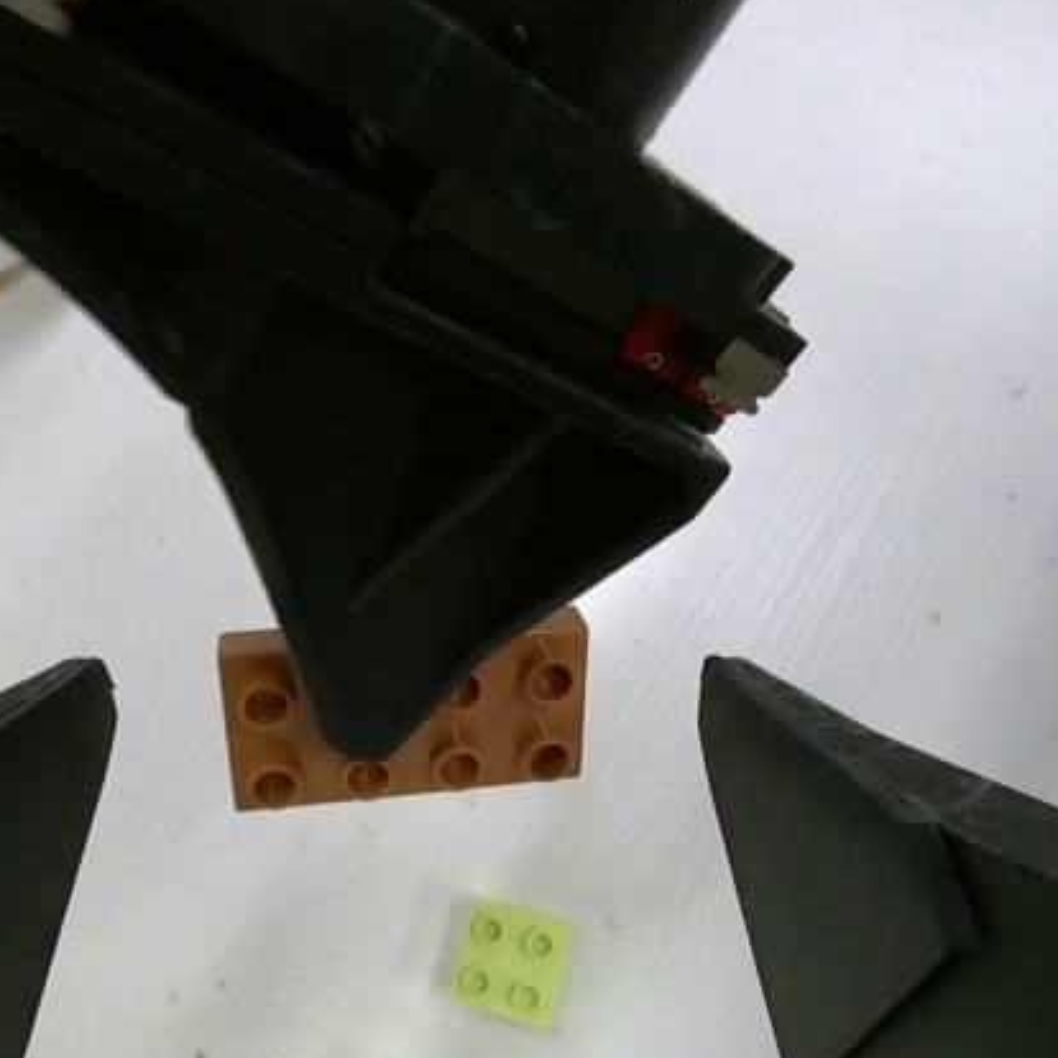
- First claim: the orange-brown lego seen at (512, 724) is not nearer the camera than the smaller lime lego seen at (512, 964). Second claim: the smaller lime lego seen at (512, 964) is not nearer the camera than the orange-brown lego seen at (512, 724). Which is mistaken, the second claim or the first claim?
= the first claim
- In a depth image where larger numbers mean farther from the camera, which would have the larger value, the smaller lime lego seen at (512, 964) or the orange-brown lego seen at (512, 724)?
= the smaller lime lego
